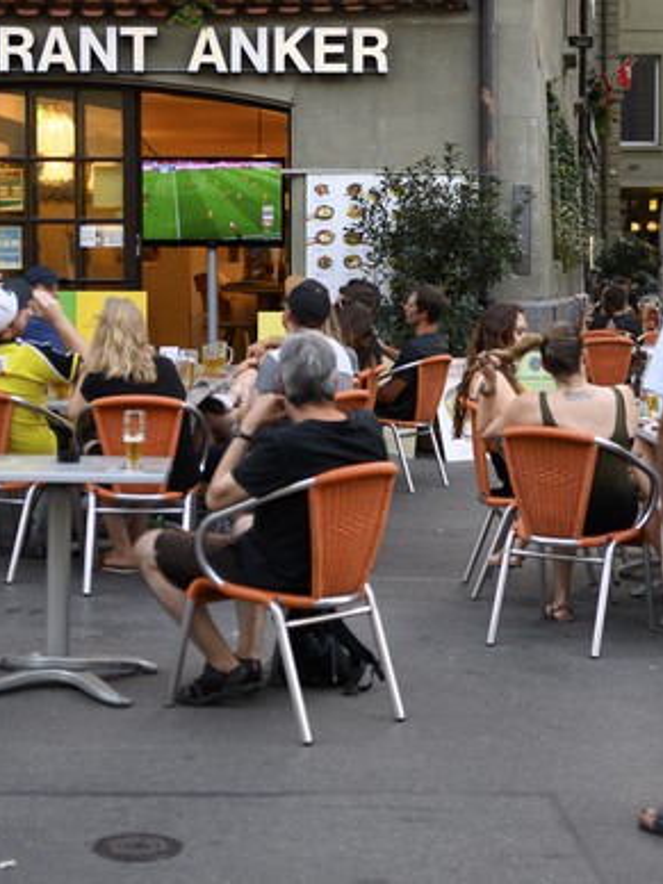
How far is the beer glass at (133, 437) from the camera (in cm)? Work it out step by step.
Edge pixels: (131, 408), (131, 467)
True size ~ 22.8 cm
Size in pixels = 467 - 408 = 59 px
Focal length ~ 1960 px
Distance from the camera = focal length * true size / size in pixels = 1960 * 22.8 / 59 = 757.4 cm
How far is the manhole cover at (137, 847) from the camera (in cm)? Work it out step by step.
Edge pixels: (91, 847), (183, 847)
True size ~ 25.7 cm
Size in pixels = 183 - 91 = 92 px
Distance from the camera = focal length * true size / size in pixels = 1960 * 25.7 / 92 = 547.5 cm
